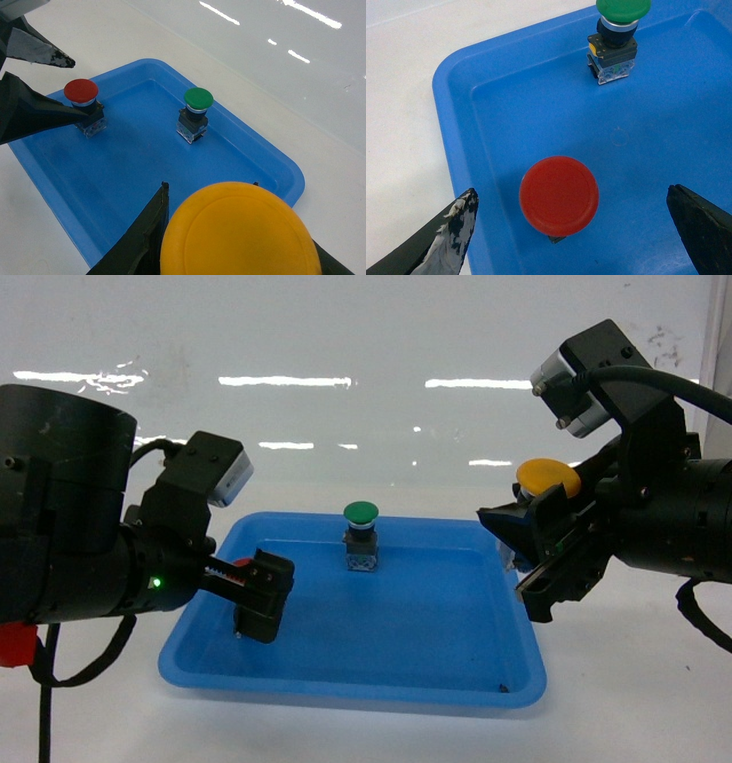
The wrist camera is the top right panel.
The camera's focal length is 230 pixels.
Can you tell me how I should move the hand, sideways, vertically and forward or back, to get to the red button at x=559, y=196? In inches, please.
left 0.3, down 0.3 and forward 0.3

